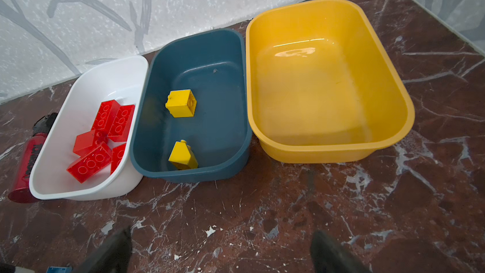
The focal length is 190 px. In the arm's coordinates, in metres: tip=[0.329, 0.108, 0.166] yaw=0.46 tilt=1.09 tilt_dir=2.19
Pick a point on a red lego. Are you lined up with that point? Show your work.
Red lego: at (119, 132)
Going straight down, the gripper lands at: (255, 255)
Gap right in the picture ≈ -0.214 m
Gap up in the picture ≈ 0.173 m
Picture right, in the arm's axes = (cos(yaw), sin(yaw)) = (cos(0.46), sin(0.46)) = (0.896, 0.444)
Picture up, in the arm's axes = (-sin(yaw), cos(yaw)) = (-0.444, 0.896)
Move = gap right × picture right + gap up × picture up = -0.214 × (0.896, 0.444) + 0.173 × (-0.444, 0.896) = (-0.269, 0.060) m
Target = tip + move = (0.329, 0.108) + (-0.269, 0.060) = (0.060, 0.168) m
Length of the move = √((-0.269)² + 0.060²) = 0.276 m
Lined up (within 0.02 m)? 0.276 ≥ 0.02, so no
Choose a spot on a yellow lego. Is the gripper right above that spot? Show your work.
Yellow lego: at (182, 102)
Going straight down, the gripper lands at: (255, 255)
Gap right in the picture ≈ -0.092 m
Gap up in the picture ≈ 0.200 m
Picture right, in the arm's axes = (cos(yaw), sin(yaw)) = (cos(0.46), sin(0.46)) = (0.896, 0.444)
Picture up, in the arm's axes = (-sin(yaw), cos(yaw)) = (-0.444, 0.896)
Move = gap right × picture right + gap up × picture up = -0.092 × (0.896, 0.444) + 0.200 × (-0.444, 0.896) = (-0.171, 0.138) m
Target = tip + move = (0.329, 0.108) + (-0.171, 0.138) = (0.158, 0.246) m
Length of the move = √((-0.171)² + 0.138²) = 0.220 m
Lined up (within 0.02 m)? 0.220 ≥ 0.02, so no
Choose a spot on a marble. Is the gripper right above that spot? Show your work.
Marble: at (408, 206)
Going straight down, the gripper lands at: (255, 255)
Gap right in the picture ≈ 0.166 m
Gap up in the picture ≈ 0.038 m
Picture right, in the arm's axes = (cos(yaw), sin(yaw)) = (cos(0.46), sin(0.46)) = (0.896, 0.444)
Picture up, in the arm's axes = (-sin(yaw), cos(yaw)) = (-0.444, 0.896)
Move = gap right × picture right + gap up × picture up = 0.166 × (0.896, 0.444) + 0.038 × (-0.444, 0.896) = (0.132, 0.108) m
Target = tip + move = (0.329, 0.108) + (0.132, 0.108) = (0.461, 0.216) m
Length of the move = √(0.132² + 0.108²) = 0.171 m
Lined up (within 0.02 m)? 0.171 ≥ 0.02, so no
